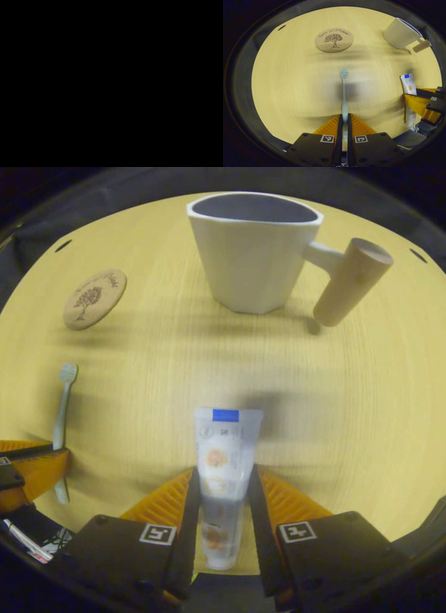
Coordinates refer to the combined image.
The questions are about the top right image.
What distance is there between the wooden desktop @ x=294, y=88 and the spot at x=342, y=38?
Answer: Roughly 0.17 m
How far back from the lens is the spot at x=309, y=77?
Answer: Roughly 0.15 m
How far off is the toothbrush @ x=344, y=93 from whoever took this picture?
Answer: Roughly 0.13 m
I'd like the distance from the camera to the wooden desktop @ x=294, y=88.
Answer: Roughly 0.15 m
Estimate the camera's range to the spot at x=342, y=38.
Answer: Roughly 0.14 m
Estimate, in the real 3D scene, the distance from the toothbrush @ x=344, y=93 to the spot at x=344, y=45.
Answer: Roughly 0.12 m
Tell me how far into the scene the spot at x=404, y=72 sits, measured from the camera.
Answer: Roughly 0.12 m
